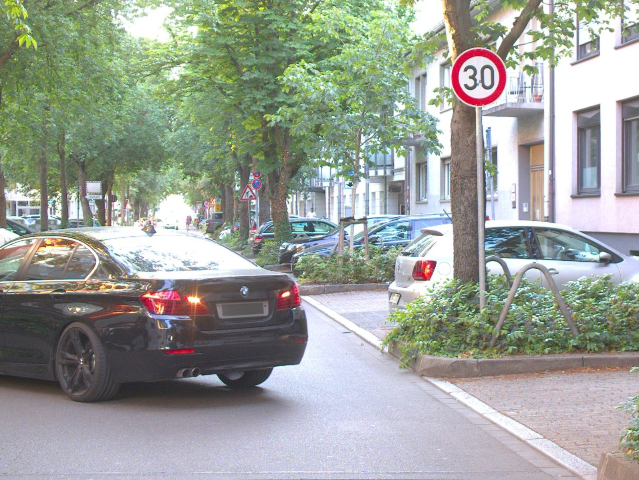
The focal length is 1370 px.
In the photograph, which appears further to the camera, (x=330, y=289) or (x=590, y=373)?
(x=330, y=289)

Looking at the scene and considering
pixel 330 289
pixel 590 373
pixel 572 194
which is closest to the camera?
pixel 590 373

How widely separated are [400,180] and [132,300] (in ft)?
160

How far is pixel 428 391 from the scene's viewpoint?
40.8ft

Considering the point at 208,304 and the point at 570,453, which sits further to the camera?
the point at 208,304

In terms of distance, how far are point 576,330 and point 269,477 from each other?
672cm

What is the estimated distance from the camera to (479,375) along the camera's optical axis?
1299cm

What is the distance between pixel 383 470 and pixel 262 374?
378cm

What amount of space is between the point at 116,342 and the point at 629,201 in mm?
18960

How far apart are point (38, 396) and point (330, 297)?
1467cm

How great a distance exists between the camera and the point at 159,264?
11585 mm

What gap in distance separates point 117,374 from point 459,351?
385 centimetres

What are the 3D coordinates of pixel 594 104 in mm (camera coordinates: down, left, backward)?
(-2989, -6117, -30402)

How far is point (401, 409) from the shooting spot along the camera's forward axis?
11144 millimetres

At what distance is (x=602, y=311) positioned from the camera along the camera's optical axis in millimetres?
14455

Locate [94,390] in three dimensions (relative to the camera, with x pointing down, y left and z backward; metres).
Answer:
(1.22, 1.84, -11.26)

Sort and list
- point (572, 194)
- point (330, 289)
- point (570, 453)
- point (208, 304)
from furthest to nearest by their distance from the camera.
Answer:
point (572, 194) > point (330, 289) > point (208, 304) > point (570, 453)

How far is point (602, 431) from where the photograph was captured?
9.80m

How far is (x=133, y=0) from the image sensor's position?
3317cm

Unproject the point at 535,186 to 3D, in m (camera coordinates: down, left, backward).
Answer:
(-1.42, -5.81, -36.64)

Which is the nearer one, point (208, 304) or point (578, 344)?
point (208, 304)

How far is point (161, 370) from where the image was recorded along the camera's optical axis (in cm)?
1079

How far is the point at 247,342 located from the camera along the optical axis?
11.0m
